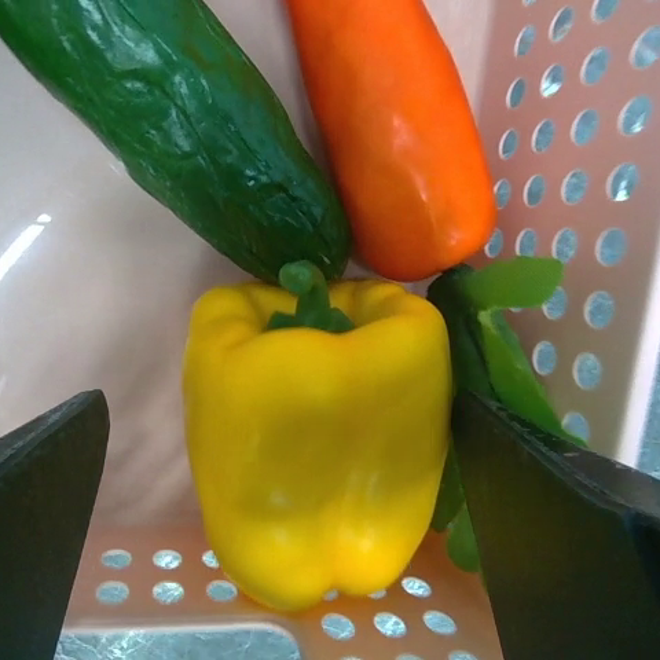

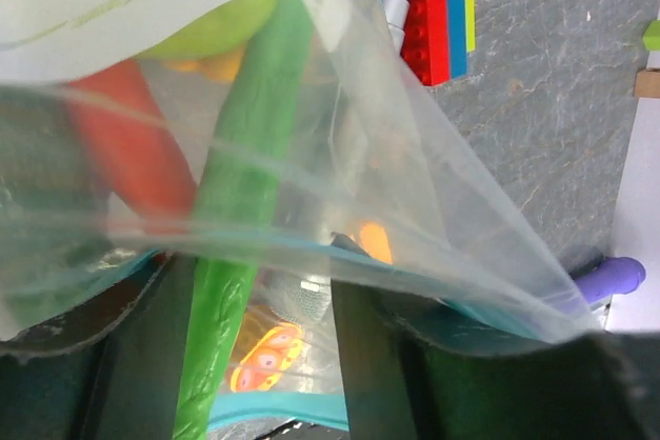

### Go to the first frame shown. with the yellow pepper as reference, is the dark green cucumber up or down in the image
up

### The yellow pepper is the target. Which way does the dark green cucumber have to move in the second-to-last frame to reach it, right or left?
right

